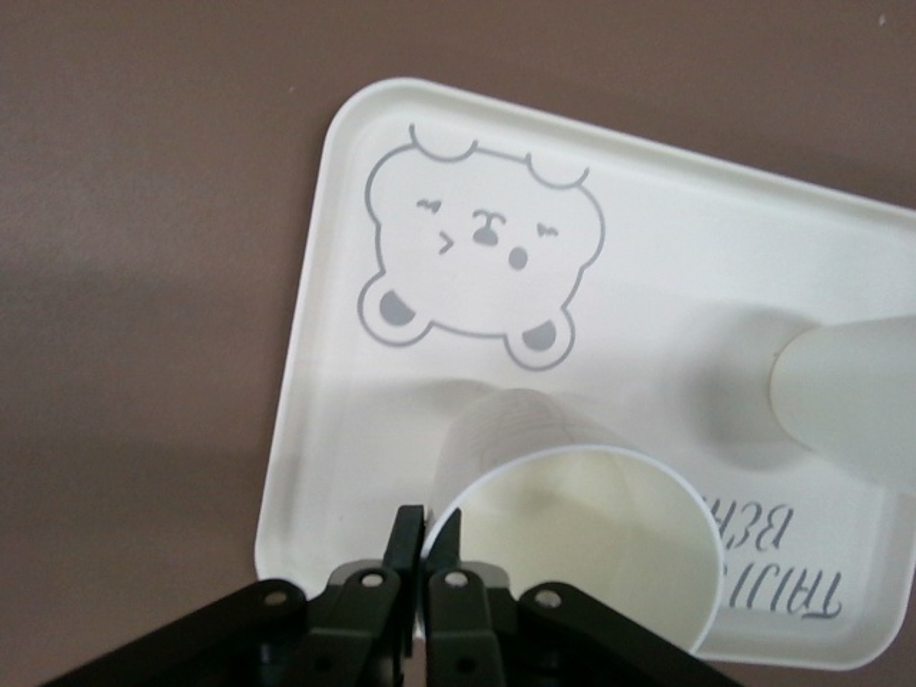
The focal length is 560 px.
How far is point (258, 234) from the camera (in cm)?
22.1
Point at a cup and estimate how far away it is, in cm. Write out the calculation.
Position in the image: (845, 378)
Edge pixels: (843, 325), (843, 465)
Apparent size = 465 - 325 = 140 px
Physical size ≈ 5.9 cm
Depth = focal length * physical size / apparent size = 560 * 5.9 / 140 = 23.6 cm
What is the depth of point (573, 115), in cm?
24.0
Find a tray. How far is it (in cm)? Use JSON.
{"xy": [631, 278], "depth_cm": 24.6}
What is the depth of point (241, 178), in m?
0.22
